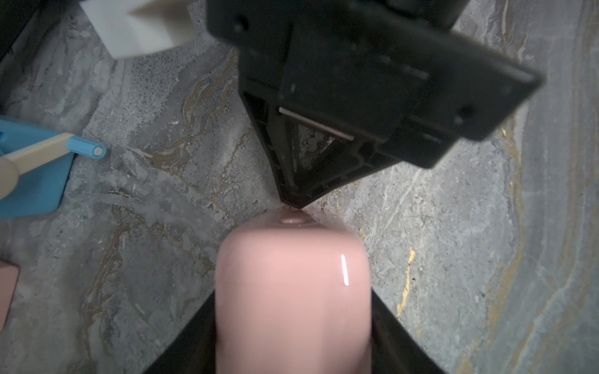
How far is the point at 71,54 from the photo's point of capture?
0.162 metres

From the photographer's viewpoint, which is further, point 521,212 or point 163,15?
point 521,212

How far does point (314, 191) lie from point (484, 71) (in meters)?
0.088

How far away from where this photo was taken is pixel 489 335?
0.129 m

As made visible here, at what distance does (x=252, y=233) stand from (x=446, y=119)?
0.207 ft

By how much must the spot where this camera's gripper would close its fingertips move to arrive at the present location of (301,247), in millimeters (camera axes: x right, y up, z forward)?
(2, 30, -30)

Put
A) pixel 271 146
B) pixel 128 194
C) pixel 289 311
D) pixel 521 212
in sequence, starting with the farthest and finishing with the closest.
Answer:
pixel 128 194, pixel 521 212, pixel 271 146, pixel 289 311

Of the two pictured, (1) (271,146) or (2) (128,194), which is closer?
(1) (271,146)

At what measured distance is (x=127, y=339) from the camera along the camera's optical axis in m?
0.149

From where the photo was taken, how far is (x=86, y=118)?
159mm

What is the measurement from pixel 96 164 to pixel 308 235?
0.590ft

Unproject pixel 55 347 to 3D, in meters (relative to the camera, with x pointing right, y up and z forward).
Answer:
(-0.176, -0.118, 0.154)

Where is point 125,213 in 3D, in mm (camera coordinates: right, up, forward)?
(-124, -26, 153)

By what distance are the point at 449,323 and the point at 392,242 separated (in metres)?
0.057

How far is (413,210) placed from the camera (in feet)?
0.446

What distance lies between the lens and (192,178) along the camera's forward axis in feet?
0.492

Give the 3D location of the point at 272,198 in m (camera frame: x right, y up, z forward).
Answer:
(-0.016, -0.014, 0.144)

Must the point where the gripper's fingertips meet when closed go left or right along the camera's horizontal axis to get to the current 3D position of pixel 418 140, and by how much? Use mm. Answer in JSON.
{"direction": "right", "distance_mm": 38}

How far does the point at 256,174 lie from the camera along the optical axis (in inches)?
5.74

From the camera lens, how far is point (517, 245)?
0.426ft

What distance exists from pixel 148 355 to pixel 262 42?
20.0cm

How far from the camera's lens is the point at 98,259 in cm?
15.4

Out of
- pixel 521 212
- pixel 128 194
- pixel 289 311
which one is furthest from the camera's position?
pixel 128 194

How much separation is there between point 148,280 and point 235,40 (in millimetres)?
165

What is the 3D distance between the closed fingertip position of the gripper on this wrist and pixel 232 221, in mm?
71

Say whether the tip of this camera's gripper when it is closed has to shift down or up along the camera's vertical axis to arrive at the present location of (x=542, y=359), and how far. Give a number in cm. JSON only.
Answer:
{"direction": "down", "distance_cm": 5.3}

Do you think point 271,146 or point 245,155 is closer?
point 271,146
